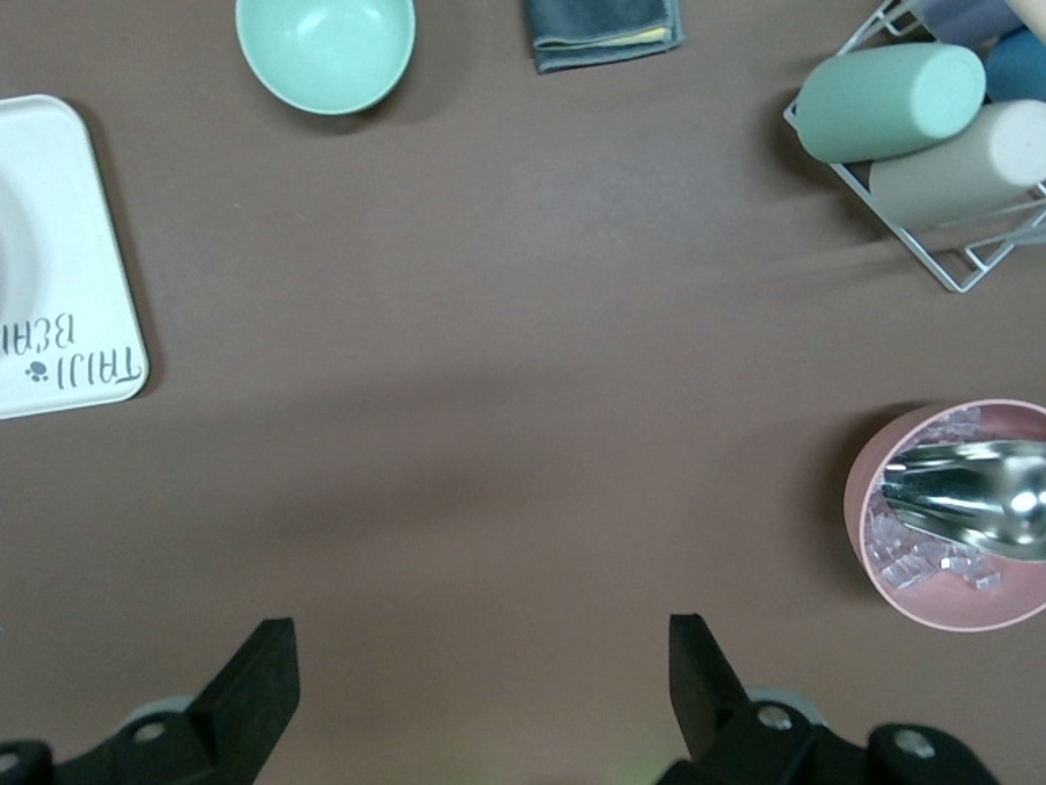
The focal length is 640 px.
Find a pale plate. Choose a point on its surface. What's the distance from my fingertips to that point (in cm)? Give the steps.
Where the fingertips would meet: pixel (485, 625), depth ≈ 16.4 cm
Pale plate: pixel (71, 336), depth ≈ 57.5 cm
Forward = object depth − fingertip depth = 57.5 − 16.4 = 41.1 cm
Right of the fingertips ≈ -40.8 cm
Down from the fingertips ≈ -11.4 cm
Distance = √(forward² + right² + down²) = √(41.1² + (-40.8)² + (-11.4)²) = 59.0 cm
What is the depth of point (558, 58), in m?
0.52
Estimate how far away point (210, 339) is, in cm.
57.6
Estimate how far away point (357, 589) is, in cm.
61.9
